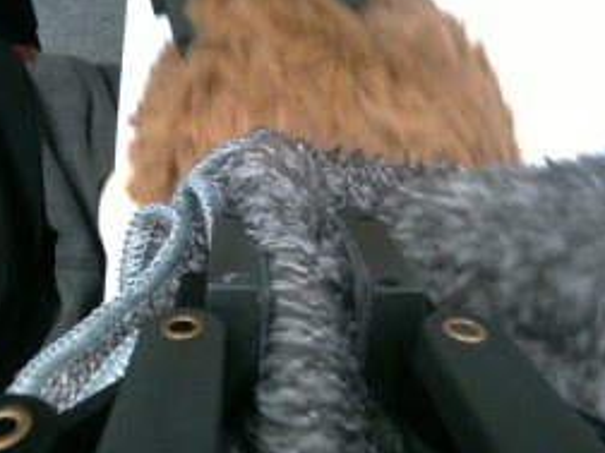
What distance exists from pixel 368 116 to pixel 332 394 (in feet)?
0.319

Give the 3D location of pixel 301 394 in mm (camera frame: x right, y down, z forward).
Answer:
(0, 24, 75)

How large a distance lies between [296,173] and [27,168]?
266 mm

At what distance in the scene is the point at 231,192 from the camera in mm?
110

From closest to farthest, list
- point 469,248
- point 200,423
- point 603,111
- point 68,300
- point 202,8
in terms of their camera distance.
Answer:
1. point 200,423
2. point 469,248
3. point 202,8
4. point 603,111
5. point 68,300

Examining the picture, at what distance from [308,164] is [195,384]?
0.246 ft

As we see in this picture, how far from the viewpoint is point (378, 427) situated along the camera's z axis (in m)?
0.080

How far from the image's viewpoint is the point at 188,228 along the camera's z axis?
0.363ft

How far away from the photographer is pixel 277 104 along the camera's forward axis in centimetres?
15.1

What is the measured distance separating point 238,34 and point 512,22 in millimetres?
187

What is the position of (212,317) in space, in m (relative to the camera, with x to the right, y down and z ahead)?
(-0.013, 0.013, 0.071)

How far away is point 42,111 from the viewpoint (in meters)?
0.339

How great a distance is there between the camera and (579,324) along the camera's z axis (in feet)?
0.327

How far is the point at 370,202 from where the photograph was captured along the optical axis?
12.2 centimetres

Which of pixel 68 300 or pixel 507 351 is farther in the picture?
pixel 68 300

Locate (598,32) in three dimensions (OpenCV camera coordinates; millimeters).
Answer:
(146, -97, 274)

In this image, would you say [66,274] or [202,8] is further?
[66,274]

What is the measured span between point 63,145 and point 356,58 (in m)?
0.262

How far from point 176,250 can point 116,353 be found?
25mm

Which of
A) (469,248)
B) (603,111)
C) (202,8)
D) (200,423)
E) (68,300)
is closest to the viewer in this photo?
(200,423)

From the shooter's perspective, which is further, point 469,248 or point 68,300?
point 68,300

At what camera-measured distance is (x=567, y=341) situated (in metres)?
0.100

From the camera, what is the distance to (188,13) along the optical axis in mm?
141
